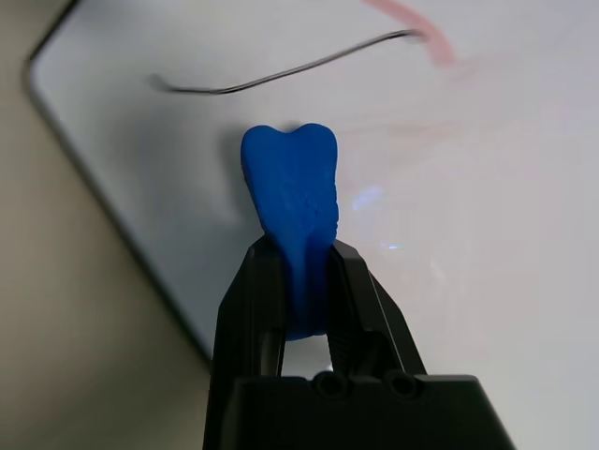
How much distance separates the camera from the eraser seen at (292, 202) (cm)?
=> Roughly 11.8 cm
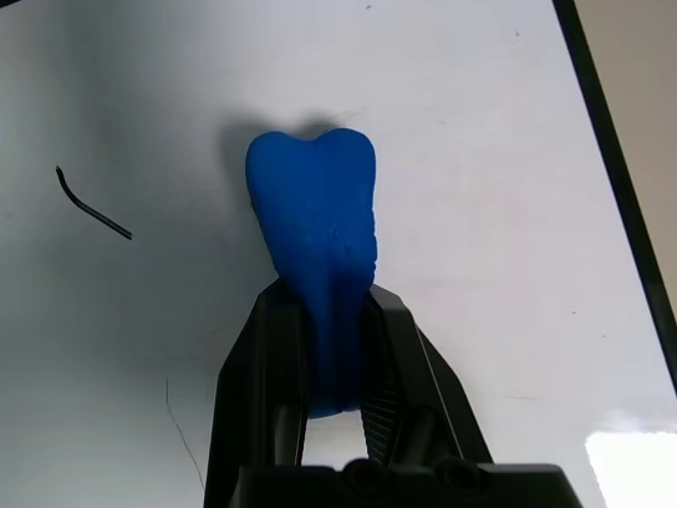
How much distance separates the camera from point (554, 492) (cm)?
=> Roughly 6.6 cm
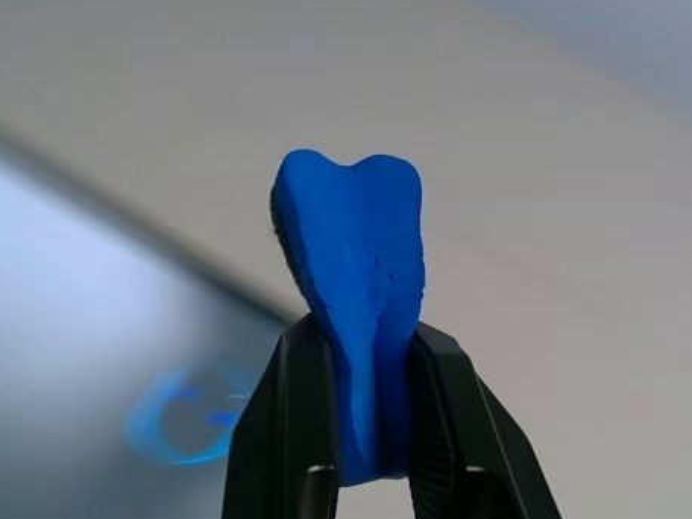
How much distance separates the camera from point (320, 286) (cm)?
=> Roughly 11.6 cm
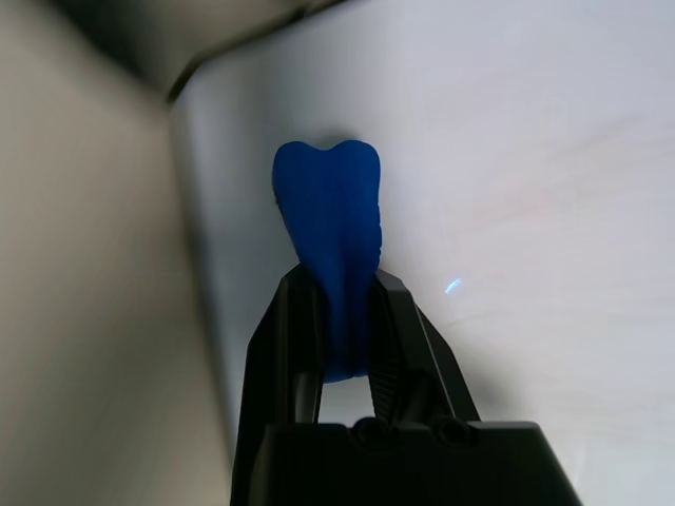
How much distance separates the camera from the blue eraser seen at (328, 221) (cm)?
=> Roughly 12.0 cm
